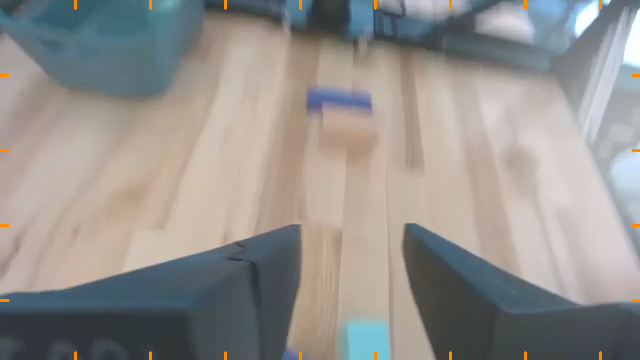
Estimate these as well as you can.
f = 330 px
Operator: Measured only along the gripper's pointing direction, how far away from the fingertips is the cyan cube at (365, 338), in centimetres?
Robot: 8.3
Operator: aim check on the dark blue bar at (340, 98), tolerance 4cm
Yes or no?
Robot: Yes.
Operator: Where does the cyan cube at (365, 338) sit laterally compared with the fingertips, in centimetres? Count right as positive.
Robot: +2.0
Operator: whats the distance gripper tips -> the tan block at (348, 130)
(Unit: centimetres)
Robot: 23.9
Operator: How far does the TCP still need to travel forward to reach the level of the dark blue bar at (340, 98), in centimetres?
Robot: 27.8
